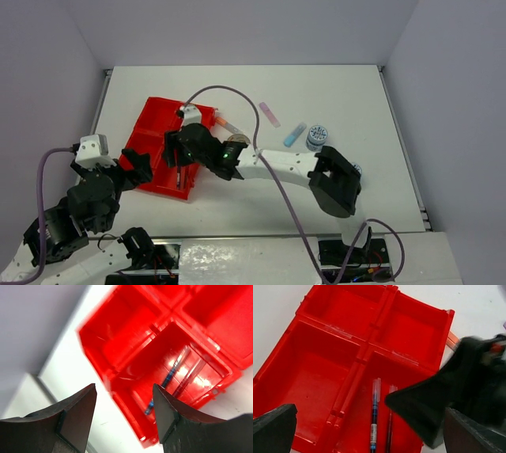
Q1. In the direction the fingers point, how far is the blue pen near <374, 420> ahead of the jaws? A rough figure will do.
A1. roughly 15 cm

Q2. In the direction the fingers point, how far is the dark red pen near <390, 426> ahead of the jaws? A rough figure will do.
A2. roughly 14 cm

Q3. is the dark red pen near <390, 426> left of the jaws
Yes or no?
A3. no

